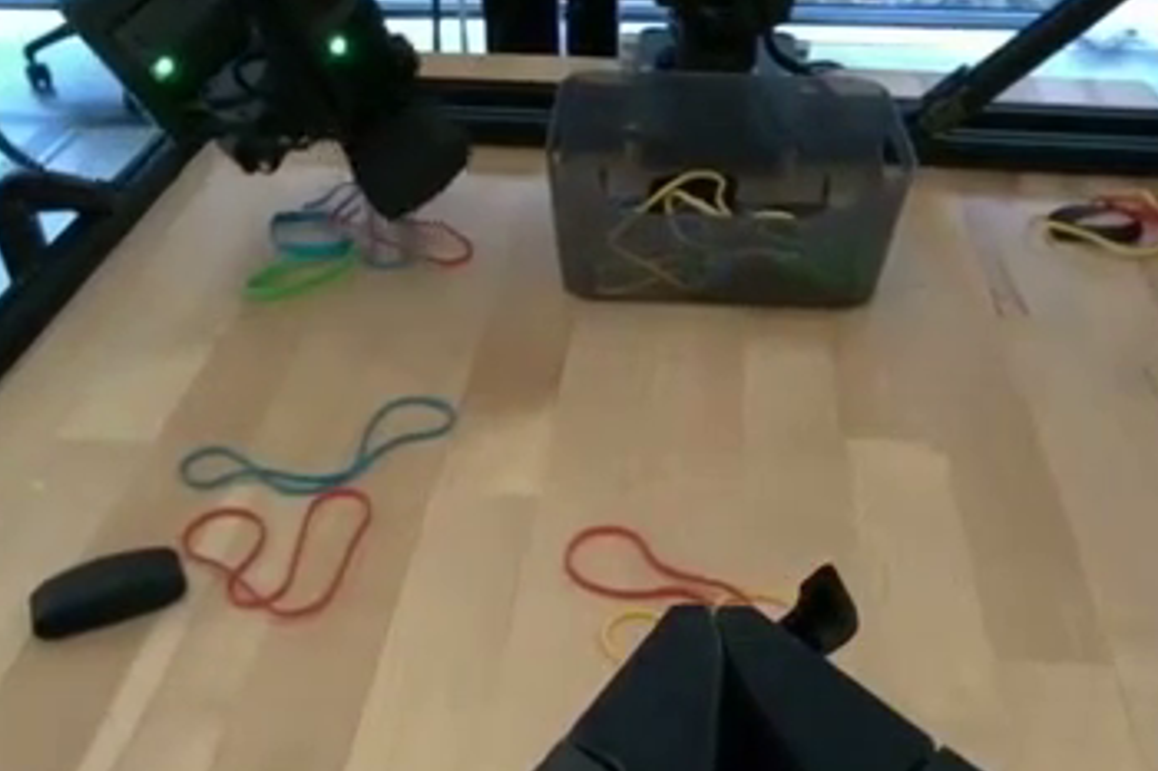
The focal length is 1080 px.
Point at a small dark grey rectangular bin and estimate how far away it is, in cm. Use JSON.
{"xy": [739, 167], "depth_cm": 67.6}
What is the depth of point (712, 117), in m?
0.657
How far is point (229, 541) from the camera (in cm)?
45.9
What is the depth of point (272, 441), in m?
0.509
